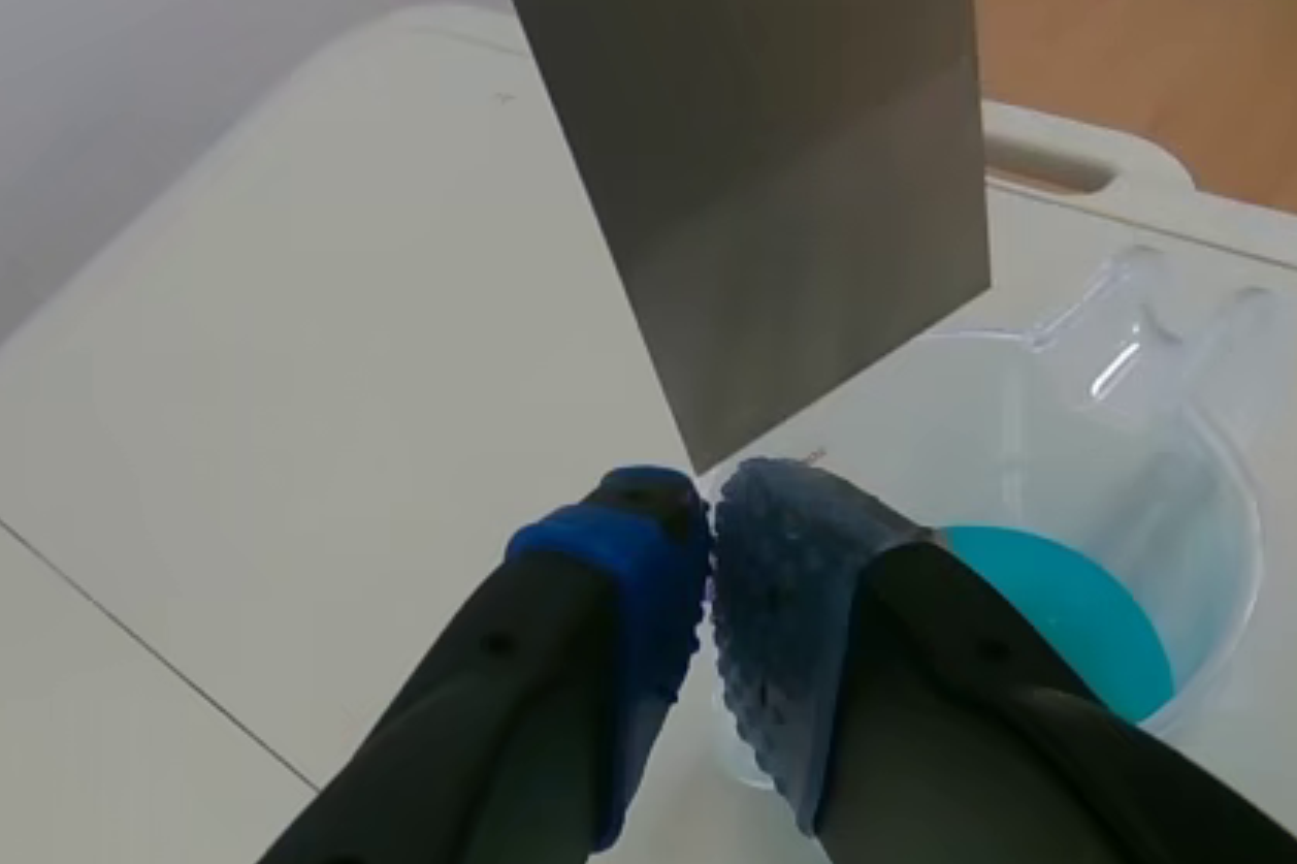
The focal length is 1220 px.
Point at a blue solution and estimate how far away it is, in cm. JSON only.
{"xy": [1060, 589], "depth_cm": 26.2}
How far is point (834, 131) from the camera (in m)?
0.122
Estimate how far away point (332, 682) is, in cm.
34.7
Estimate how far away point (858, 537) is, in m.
0.108
